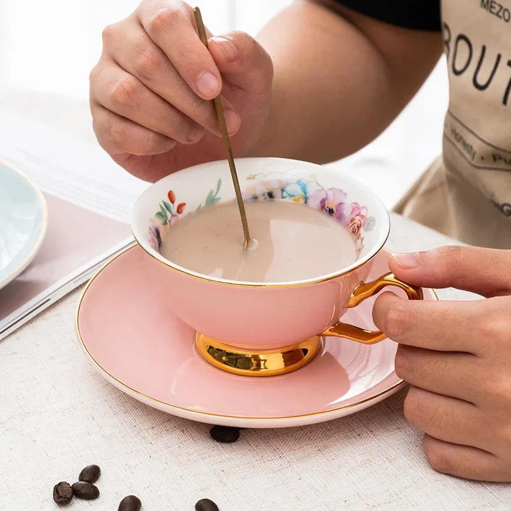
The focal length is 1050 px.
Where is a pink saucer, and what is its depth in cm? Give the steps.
Position in the image: (209, 389)
Edges: (76, 325), (390, 394)
Span in the image = √((390 - 76)² + (394 - 325)²) = 321 px
Physical span ≈ 13.1 cm
Depth = focal length × physical span / span in the image = 1050 × 13.1 / 321 = 42.9 cm
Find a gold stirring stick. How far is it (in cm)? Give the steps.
Position in the image: (224, 135)
Edges: (195, 7), (247, 246)
Span in the image = √((247 - 195)² + (246 - 7)²) = 245 px
Physical span ≈ 10.6 cm
Depth = focal length × physical span / span in the image = 1050 × 10.6 / 245 = 45.4 cm
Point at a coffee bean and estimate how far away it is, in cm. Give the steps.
Position in the image: (225, 434)
Edges: (209, 432), (239, 435)
Span in the image = √((239 - 209)² + (435 - 432)²) = 30 px
Physical span ≈ 1.1 cm
Depth = focal length × physical span / span in the image = 1050 × 1.1 / 30 = 38.5 cm
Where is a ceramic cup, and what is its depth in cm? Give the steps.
Position in the image: (267, 306)
Edges: (134, 234), (420, 298)
Span in the image = √((420 - 134)² + (298 - 234)²) = 293 px
Physical span ≈ 11.9 cm
Depth = focal length × physical span / span in the image = 1050 × 11.9 / 293 = 42.6 cm
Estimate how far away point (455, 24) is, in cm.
55.7
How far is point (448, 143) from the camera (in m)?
0.594
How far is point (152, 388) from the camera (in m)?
0.410
